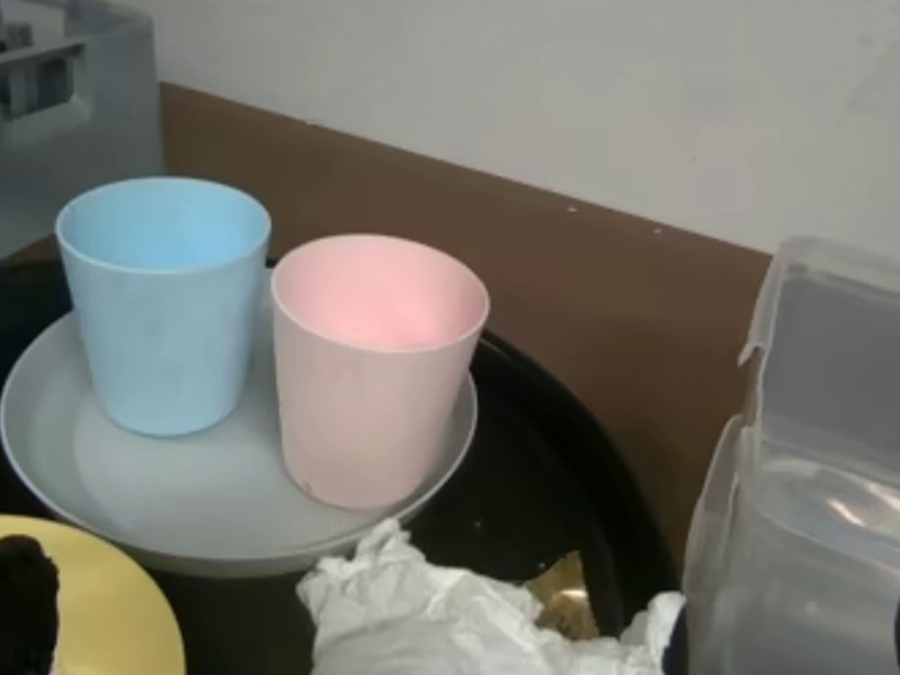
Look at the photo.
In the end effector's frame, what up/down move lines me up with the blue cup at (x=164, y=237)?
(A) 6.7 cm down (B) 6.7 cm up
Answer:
A
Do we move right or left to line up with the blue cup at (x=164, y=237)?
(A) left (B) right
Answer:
A
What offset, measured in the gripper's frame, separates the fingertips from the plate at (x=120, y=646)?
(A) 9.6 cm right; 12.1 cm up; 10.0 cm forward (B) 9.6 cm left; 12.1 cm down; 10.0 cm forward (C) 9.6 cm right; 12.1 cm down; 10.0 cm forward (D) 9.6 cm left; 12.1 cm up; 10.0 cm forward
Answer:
B
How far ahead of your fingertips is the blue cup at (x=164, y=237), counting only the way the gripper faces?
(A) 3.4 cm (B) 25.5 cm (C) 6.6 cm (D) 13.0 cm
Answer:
B
